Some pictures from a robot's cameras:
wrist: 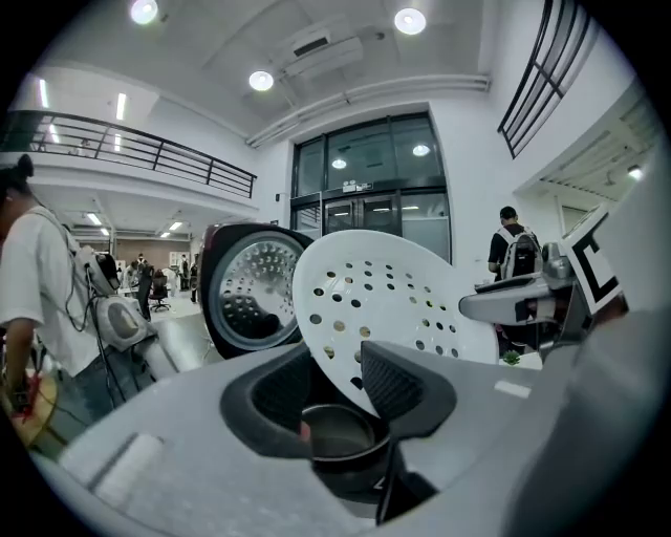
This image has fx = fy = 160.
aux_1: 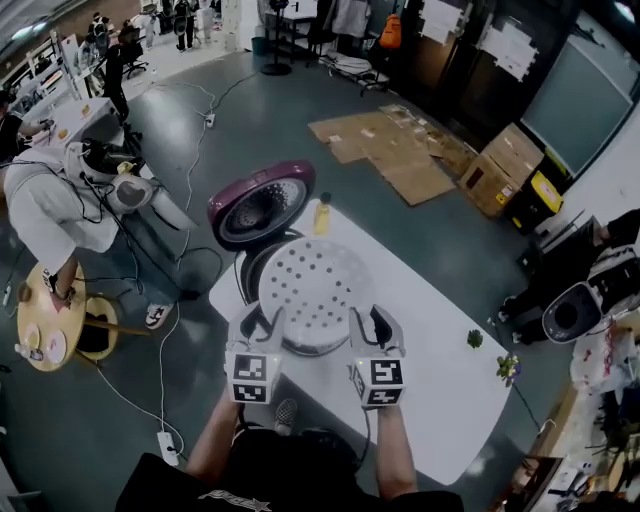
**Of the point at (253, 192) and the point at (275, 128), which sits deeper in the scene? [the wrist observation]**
point at (253, 192)

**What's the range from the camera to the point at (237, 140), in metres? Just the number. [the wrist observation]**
3.33

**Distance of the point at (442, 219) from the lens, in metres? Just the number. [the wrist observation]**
2.48

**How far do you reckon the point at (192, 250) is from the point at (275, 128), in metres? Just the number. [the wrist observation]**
6.86

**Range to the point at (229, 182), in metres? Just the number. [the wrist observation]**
3.41

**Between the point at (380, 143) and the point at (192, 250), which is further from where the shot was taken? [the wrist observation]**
point at (192, 250)

